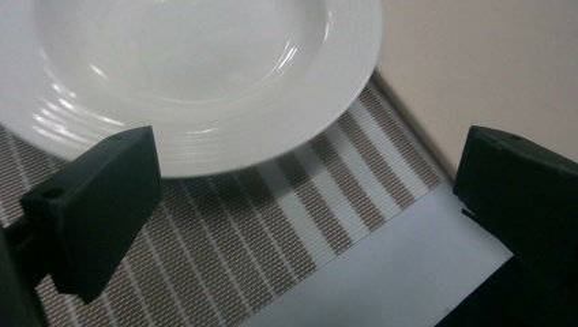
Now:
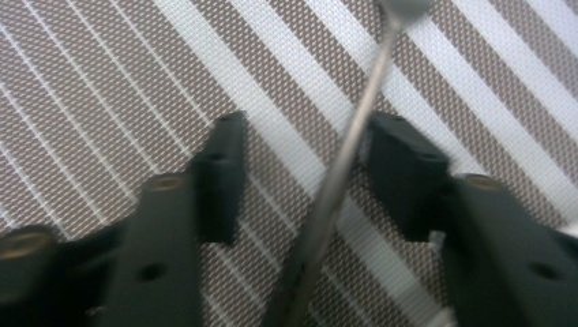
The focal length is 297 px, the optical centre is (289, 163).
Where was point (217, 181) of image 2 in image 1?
moved
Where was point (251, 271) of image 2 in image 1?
out of view
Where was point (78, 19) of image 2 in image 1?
out of view
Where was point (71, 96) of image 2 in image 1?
out of view
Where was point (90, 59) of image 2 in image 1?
out of view
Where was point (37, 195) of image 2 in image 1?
out of view
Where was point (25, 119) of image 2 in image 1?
out of view
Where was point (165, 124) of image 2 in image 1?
out of view
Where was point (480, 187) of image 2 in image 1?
on the gripper
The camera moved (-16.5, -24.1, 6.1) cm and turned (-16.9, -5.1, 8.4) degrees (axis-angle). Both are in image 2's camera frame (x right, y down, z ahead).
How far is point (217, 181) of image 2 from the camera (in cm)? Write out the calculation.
Match in image 1: it moved, so can't triangulate
Depth by eye ≈ 7.5 cm
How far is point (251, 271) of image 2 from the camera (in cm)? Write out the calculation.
Match in image 1: out of view, so can't triangulate
Depth by eye ≈ 10.6 cm
